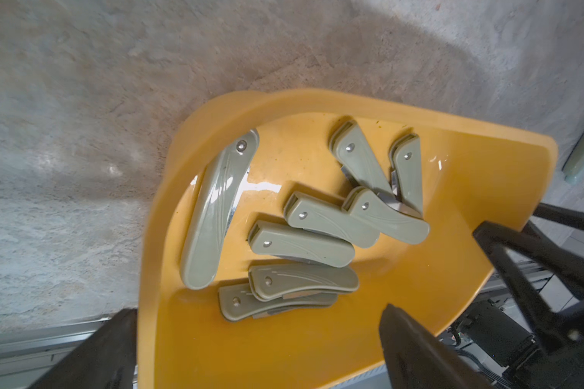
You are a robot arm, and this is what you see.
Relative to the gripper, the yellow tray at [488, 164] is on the right.
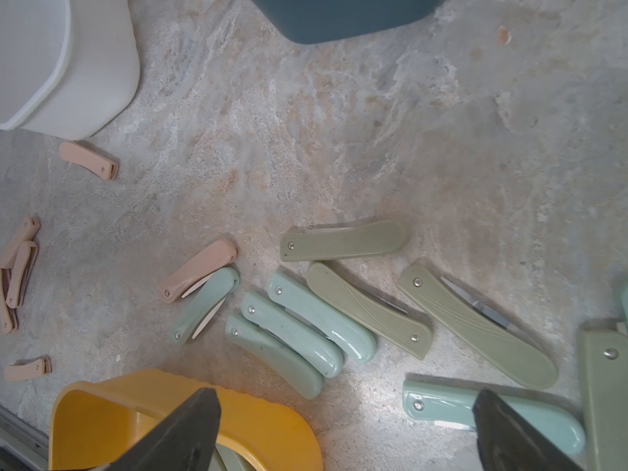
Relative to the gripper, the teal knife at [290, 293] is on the left.
